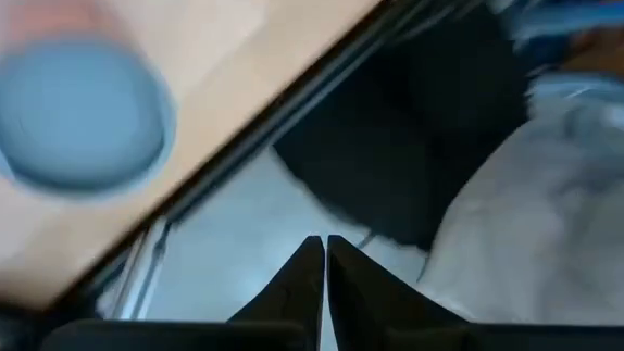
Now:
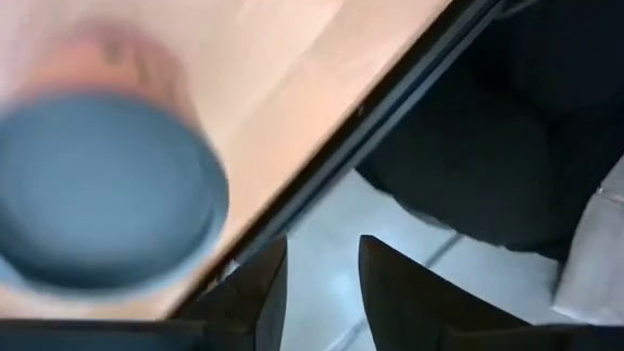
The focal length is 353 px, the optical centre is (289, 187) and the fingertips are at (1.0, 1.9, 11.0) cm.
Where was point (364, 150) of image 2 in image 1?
[281, 130]
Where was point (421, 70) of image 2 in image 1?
[330, 71]
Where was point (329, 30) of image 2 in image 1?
[259, 31]
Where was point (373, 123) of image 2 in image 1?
[290, 108]
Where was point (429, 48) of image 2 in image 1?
[339, 54]
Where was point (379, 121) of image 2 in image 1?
[296, 107]
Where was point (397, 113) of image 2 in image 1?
[310, 103]
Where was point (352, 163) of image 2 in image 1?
[270, 141]
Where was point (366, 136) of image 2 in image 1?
[284, 119]
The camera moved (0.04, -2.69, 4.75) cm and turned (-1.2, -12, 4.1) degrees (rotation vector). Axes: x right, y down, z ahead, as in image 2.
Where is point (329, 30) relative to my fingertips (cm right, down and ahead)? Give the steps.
Match in image 1: (259, 31)
Lens distortion: small
With the camera's turn undone = (259, 31) rotated by (1.2, 12, -4.1) degrees = (322, 22)
Parallax in y = 22 − 30 = -8 px, too small to triangulate
Depth by eye ≈ 18.0 cm
Right of the camera = (x − centre x) × depth ÷ focal length = (329 − 289) × 18.0 ÷ 353 = 2.0 cm
Down from the camera = (y − centre y) × depth ÷ focal length = (30 − 187) × 18.0 ÷ 353 = -8.0 cm
Offset = (right, down, depth) − fingertips = (2.0, -8.0, 18.0) − (1.0, 1.9, 11.0) = (1.0, -9.9, 7.0) cm
If I closed now, would that point be between the fingertips? no
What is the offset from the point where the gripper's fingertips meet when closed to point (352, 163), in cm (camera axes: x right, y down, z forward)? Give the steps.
Match in image 1: (270, 141)
Lens distortion: small
With the camera's turn undone = (270, 141) rotated by (1.2, 12, -4.1) degrees = (341, 132)
Parallax in y = 132 − 163 = -31 px
Pixels from centre = 132 − 187 = -55 px
Depth = (focal length × move down − pixels from centre × move ahead) ÷ parallax = (353 × (-2.69) − (-55) × 4.75) ÷ (-31) = (-949.57 − (-261.25)) ÷ (-31) = -688.32 ÷ (-31) = 22.2 cm
Right of the camera = (x − centre x) × depth ÷ focal length = (352 − 289) × 22.2 ÷ 353 = 4.0 cm
Down from the camera = (y − centre y) × depth ÷ focal length = (163 − 187) × 22.2 ÷ 353 = -1.5 cm
Offset = (right, down, depth) − fingertips = (4.0, -1.5, 22.2) − (1.0, 1.9, 11.0) = (3.0, -3.4, 11.2) cm
If I closed now, would that point be between the fingertips? no
